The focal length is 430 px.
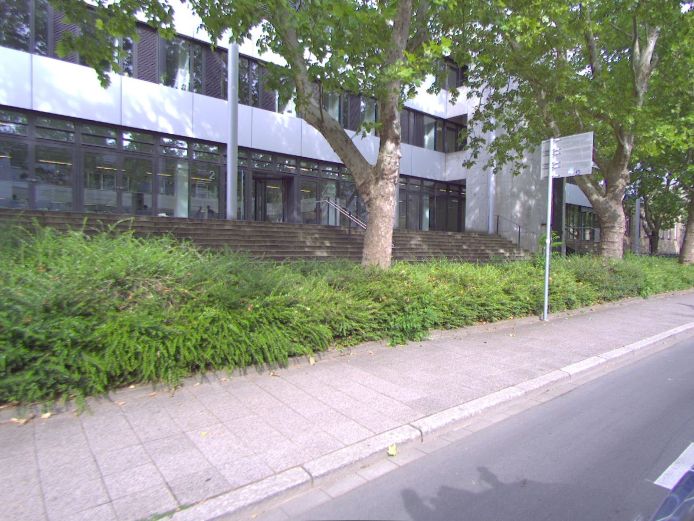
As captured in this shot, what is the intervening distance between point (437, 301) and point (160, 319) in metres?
4.08

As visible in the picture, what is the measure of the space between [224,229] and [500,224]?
1633cm

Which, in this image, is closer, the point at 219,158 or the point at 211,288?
the point at 211,288

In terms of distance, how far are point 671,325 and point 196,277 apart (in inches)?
342

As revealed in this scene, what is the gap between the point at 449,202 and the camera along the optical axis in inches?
1073

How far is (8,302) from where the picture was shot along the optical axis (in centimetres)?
355

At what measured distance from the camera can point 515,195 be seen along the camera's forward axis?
23432 millimetres

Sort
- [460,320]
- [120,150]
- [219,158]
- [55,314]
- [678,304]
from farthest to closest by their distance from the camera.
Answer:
[219,158]
[120,150]
[678,304]
[460,320]
[55,314]

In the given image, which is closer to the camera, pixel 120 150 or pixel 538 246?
pixel 120 150

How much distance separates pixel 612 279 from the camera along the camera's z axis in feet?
36.9

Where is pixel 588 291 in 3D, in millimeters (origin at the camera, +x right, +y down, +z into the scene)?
(5688, 702, 9993)

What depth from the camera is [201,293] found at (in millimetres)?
4543

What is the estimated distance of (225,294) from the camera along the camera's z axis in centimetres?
458

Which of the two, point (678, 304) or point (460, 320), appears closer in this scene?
point (460, 320)

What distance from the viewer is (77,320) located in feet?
12.1

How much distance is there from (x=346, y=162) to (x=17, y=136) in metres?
12.7

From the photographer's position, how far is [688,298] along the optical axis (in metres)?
12.8

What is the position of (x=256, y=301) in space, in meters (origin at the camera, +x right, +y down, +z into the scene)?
(-0.98, 0.43, 4.68)

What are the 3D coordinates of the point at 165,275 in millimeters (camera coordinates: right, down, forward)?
(-1880, 155, 4521)

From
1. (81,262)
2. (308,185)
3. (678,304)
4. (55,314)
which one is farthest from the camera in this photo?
(308,185)

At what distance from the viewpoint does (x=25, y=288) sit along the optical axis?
3.90 m

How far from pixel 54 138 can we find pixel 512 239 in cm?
2052

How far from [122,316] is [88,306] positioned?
1.12 ft
